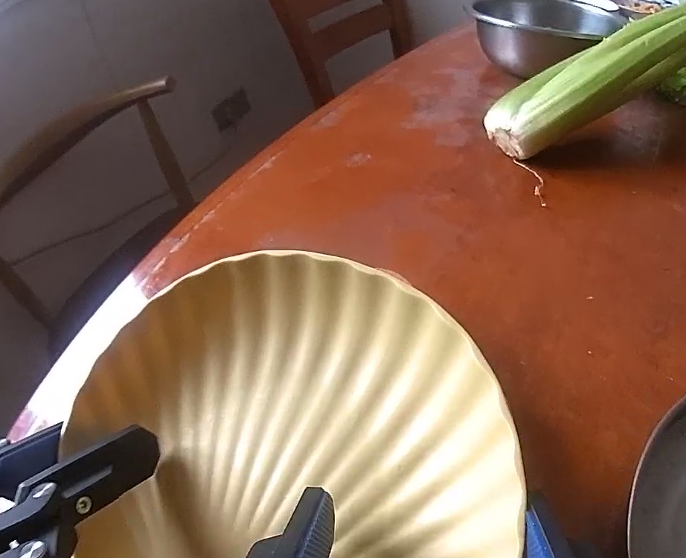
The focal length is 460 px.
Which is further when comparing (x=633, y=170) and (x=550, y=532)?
(x=633, y=170)

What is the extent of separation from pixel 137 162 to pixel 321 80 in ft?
1.37

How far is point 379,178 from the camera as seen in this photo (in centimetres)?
29.8

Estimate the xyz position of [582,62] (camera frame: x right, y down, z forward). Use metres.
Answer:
(0.152, -0.159, 0.262)

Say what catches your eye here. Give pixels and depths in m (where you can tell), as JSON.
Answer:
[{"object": "brown table", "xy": [621, 258], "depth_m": 0.217}, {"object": "steel bowl", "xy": [539, 26]}]

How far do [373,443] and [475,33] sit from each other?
0.53m

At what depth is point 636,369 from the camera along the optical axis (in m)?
0.17

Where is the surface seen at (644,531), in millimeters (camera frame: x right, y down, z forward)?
(109, 88, 122)

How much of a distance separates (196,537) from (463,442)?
0.10 m

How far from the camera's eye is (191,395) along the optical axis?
0.528 feet

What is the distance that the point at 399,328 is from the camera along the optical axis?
14.6 cm

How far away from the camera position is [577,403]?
0.17m

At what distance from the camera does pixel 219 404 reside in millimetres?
160

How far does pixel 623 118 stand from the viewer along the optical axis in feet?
1.06

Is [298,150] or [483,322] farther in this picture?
[298,150]

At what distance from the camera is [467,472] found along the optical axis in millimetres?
115

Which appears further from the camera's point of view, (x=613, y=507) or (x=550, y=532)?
(x=613, y=507)

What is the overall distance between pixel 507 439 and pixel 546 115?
225mm
